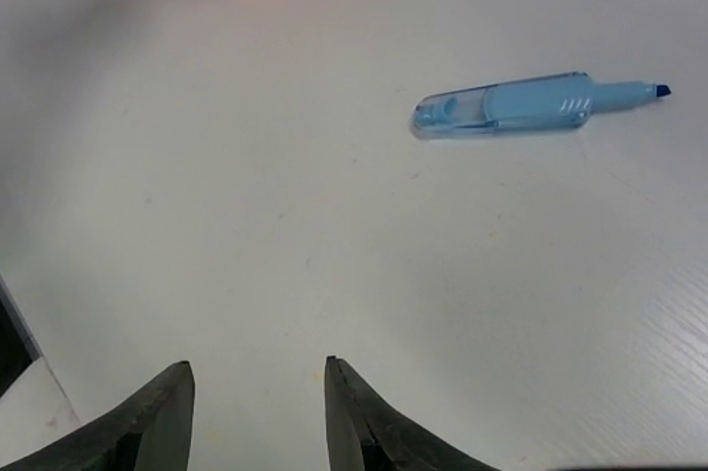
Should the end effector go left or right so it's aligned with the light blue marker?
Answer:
Right.
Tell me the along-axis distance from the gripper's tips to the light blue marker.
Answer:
Approx. 0.161m.
